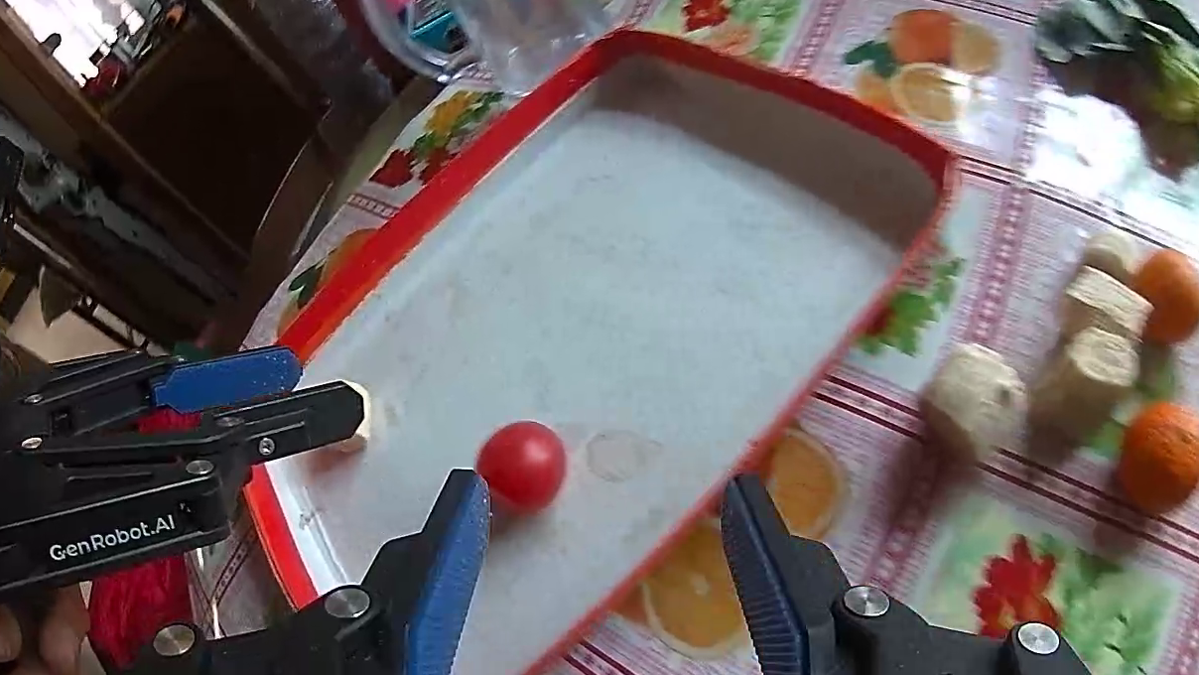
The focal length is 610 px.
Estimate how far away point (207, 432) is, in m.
0.135
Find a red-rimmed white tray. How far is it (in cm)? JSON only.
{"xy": [647, 260], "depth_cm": 25.8}
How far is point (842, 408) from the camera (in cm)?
19.9
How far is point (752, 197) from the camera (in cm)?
25.4
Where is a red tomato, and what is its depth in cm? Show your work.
Position in the image: (521, 462)
Endpoints: (488, 438), (558, 489)
Span in pixels = √((558 − 488)² + (489 − 438)²) = 87 px
Real span ≈ 3.0 cm
Distance = focal length × real span / span in pixels = 610 × 3.0 / 87 = 21.0 cm
